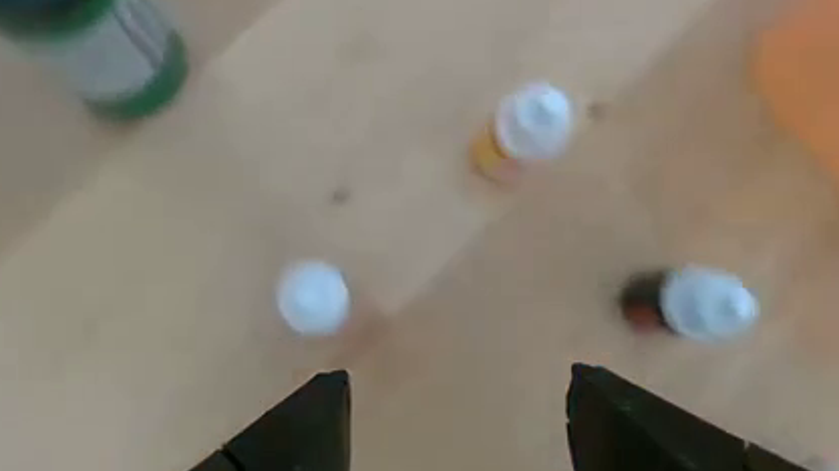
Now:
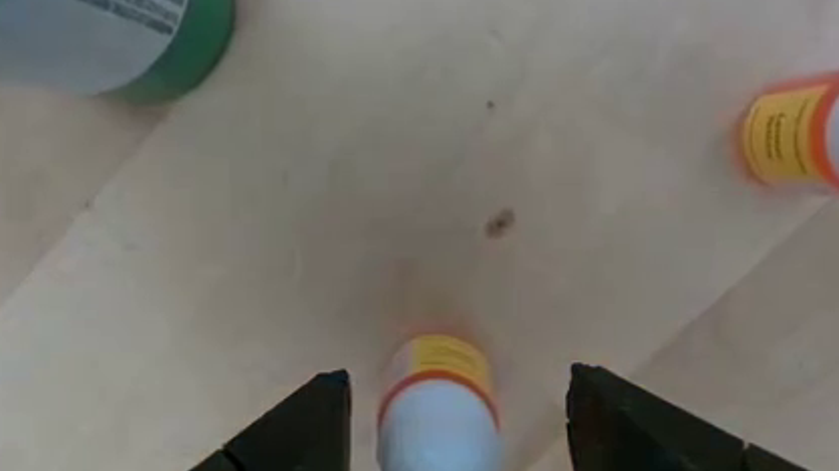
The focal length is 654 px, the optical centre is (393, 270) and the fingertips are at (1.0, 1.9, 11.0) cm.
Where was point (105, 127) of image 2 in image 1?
[95, 135]
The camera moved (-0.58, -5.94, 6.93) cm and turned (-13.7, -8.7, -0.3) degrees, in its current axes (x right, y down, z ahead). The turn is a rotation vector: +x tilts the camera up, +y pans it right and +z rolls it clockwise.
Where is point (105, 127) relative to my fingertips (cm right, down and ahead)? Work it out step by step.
In image 1: (95, 135)
Lens distortion: small
Corrected for the turn = (95, 135) rotated by (13.7, 8.7, 0.3) degrees = (191, -28)
Disparity in y = -28 - 127 = -155 px
Pixels from centre = -28 - 270 = -298 px
Depth = (focal length * move down - pixels from centre * move ahead) / disparity = (654 * (-5.94) - (-298) * 6.93) / (-155) = (-3884.76 - (-2065.14)) / (-155) = -1819.62 / (-155) = 11.7 cm
Right of the camera = (x - centre x) * depth / focal length = (105 - 393) * 11.7 / 654 = -5.2 cm
Down from the camera = (y - centre y) * depth / focal length = (127 - 270) * 11.7 / 654 = -2.6 cm
From the fingertips = (right, down, depth) - fingertips = (-5.2, -2.6, 11.7) - (1.0, 1.9, 11.0) = (-6.2, -4.5, 0.7) cm
Is that point where the fingertips would close? no
